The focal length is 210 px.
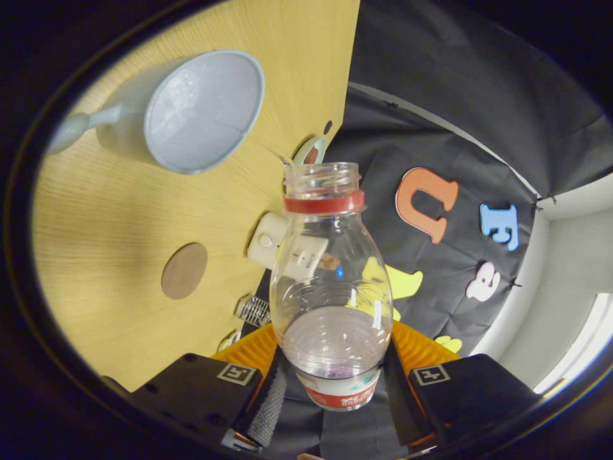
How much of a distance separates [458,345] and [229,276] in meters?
1.306

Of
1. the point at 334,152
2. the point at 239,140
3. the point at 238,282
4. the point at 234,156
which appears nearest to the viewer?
the point at 239,140

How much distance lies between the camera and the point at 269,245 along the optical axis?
0.464 m

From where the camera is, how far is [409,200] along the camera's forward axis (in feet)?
2.657

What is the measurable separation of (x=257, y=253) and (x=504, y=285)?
1.409 metres

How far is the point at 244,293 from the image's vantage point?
0.708 m

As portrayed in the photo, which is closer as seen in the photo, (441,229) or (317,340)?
(317,340)

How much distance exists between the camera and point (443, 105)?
2.104 feet

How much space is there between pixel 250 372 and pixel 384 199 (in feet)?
2.768

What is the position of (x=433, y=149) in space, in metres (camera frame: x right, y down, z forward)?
(0.586, -0.455, 0.793)

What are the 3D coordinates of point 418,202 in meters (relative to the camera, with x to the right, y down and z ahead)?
(0.482, -0.141, 0.812)

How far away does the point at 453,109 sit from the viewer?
63.5cm

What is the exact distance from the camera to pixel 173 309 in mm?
341

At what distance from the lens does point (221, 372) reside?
0.212ft

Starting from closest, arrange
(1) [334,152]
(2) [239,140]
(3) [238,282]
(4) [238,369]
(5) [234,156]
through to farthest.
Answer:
1. (4) [238,369]
2. (2) [239,140]
3. (5) [234,156]
4. (3) [238,282]
5. (1) [334,152]

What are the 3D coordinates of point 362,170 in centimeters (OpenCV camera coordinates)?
(22.1, -28.3, 80.3)

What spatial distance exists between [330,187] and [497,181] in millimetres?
1299

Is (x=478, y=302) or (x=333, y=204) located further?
(x=478, y=302)

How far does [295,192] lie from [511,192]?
55.97 inches

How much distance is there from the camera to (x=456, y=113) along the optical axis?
0.648m

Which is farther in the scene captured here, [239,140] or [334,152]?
[334,152]

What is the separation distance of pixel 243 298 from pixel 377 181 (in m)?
0.737

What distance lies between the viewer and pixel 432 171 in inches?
31.76
